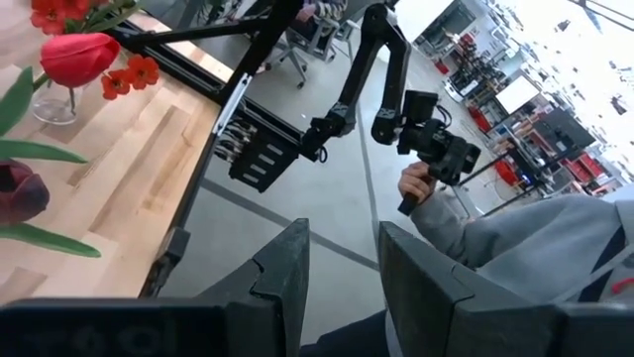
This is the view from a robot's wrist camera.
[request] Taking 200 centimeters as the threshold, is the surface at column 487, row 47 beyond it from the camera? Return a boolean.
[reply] True
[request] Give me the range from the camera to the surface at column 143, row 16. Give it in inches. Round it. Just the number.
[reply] 31
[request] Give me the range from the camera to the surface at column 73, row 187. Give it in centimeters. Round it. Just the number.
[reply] 45
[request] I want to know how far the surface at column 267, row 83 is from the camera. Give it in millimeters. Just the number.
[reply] 2778
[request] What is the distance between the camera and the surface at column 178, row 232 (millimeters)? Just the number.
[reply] 459
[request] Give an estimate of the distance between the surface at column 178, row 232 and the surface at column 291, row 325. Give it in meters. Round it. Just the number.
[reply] 0.43
